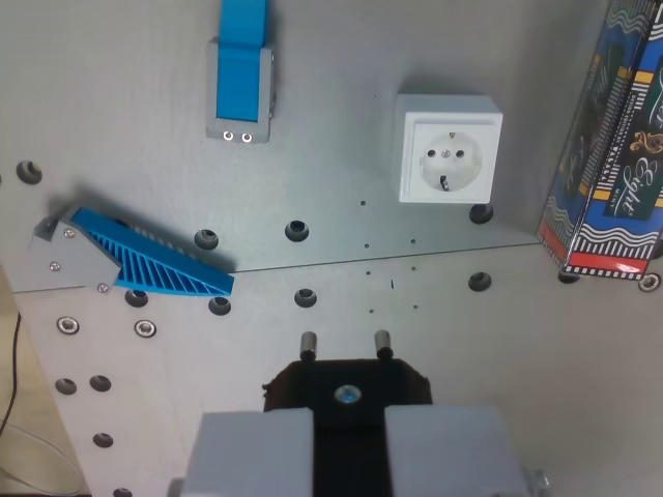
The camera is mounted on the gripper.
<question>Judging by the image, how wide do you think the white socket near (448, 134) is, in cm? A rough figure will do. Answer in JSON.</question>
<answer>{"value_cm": 6}</answer>
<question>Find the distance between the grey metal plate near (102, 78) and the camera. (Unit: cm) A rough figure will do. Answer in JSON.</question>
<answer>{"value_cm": 43}</answer>
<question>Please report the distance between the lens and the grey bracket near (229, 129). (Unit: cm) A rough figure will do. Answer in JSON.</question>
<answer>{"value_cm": 40}</answer>
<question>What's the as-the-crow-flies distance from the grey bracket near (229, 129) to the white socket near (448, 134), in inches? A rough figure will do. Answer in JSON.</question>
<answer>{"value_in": 6}</answer>
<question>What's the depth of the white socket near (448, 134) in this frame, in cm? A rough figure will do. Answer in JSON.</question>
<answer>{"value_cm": 40}</answer>
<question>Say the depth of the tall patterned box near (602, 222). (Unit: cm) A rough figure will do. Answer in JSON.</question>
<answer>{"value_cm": 41}</answer>
